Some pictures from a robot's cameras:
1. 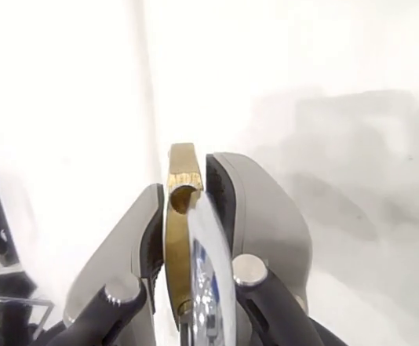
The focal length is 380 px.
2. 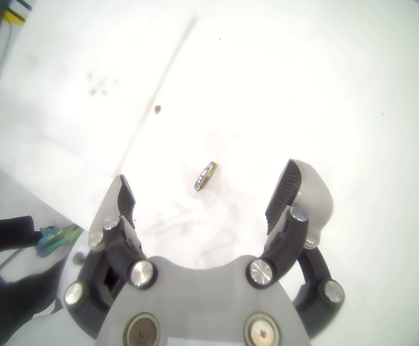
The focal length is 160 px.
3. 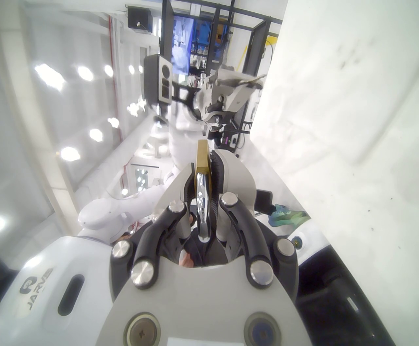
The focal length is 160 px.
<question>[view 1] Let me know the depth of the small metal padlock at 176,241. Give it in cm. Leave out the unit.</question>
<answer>9.3</answer>
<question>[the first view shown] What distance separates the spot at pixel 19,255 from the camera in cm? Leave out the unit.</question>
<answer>53.8</answer>
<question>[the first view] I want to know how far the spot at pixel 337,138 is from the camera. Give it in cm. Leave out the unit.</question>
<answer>12.1</answer>
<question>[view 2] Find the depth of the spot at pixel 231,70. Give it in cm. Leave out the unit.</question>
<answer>23.7</answer>
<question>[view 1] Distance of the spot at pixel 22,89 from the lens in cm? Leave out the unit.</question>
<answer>31.2</answer>
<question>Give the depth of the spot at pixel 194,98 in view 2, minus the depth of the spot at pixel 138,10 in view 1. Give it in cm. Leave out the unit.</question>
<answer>7.3</answer>
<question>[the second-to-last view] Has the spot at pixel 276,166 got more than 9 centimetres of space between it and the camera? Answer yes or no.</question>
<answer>yes</answer>
